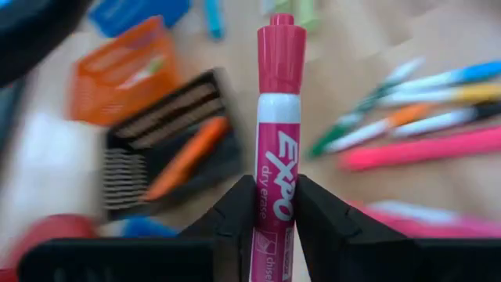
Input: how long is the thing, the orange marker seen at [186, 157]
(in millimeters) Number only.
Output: 117
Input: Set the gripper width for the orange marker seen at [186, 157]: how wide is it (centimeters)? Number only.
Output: 2.3
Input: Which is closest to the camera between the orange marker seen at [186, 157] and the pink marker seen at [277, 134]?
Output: pink marker
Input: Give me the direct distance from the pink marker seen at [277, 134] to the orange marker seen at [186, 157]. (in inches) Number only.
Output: 7.8
